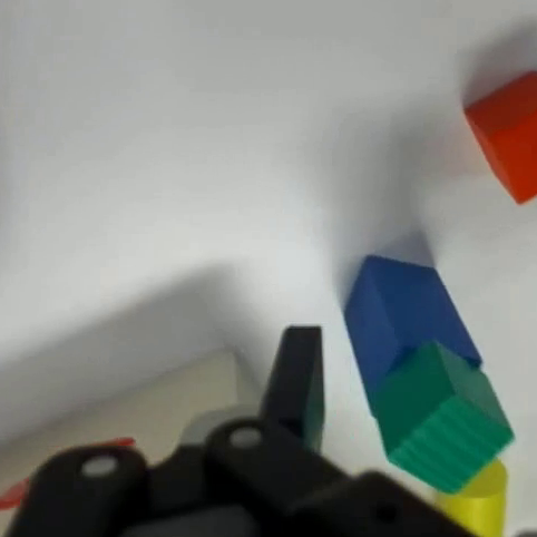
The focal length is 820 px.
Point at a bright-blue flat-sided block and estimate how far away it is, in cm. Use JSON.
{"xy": [402, 314], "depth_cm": 27.8}
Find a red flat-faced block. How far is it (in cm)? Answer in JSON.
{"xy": [521, 119], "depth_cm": 26.2}
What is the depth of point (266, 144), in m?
0.28
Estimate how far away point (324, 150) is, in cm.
28.3
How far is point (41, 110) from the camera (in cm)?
25.7
